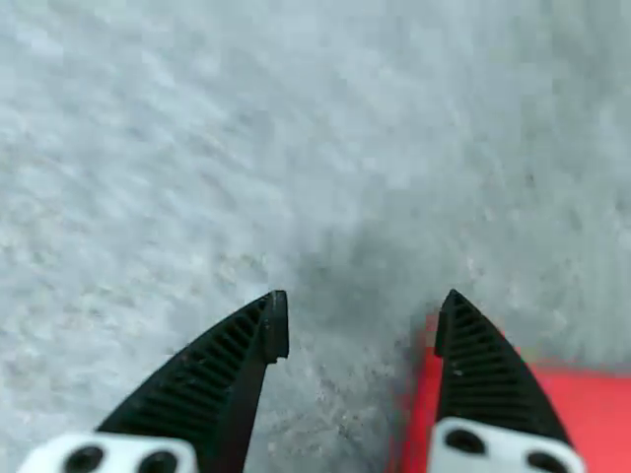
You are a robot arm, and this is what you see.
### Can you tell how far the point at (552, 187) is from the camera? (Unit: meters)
I'd say 0.127 meters.

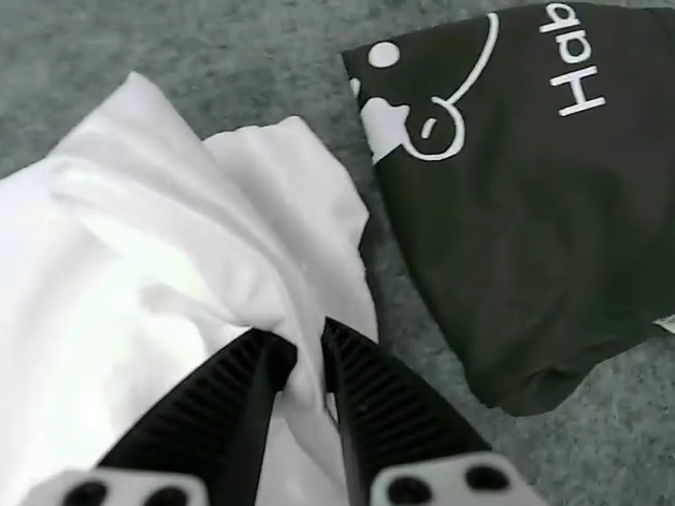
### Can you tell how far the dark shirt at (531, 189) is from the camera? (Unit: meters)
I'd say 0.185 meters.

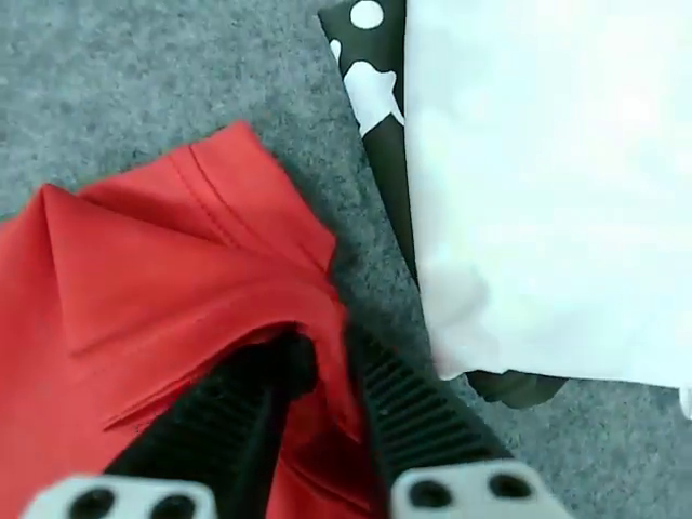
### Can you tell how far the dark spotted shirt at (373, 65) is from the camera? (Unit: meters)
I'd say 0.165 meters.

